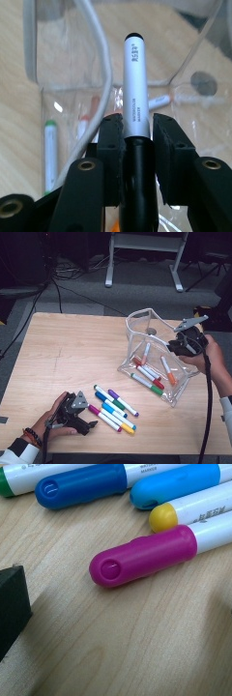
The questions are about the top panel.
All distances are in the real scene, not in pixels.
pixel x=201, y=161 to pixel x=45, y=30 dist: 21.4 centimetres
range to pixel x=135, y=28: 37.7 centimetres
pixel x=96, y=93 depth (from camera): 31.4 centimetres
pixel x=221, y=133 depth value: 32.7 centimetres
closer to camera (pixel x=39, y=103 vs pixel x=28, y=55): pixel x=28, y=55
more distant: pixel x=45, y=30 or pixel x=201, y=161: pixel x=45, y=30
